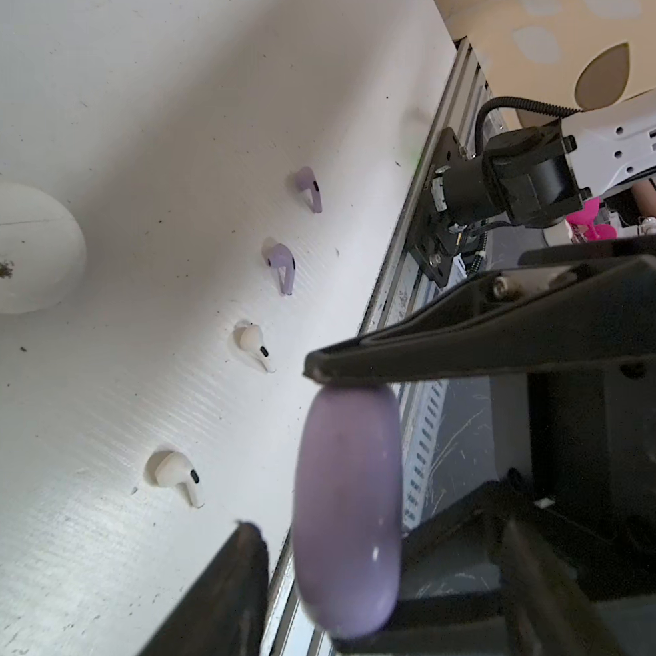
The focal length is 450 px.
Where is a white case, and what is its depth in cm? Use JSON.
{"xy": [7, 247], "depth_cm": 16.9}
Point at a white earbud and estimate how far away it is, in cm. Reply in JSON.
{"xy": [253, 347], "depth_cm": 26.7}
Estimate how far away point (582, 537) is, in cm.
11.8
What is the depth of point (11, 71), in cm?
19.6
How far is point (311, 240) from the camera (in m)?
0.330
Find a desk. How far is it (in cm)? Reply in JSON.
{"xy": [24, 35], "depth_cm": 20.2}
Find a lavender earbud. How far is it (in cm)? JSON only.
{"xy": [307, 186], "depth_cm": 32.8}
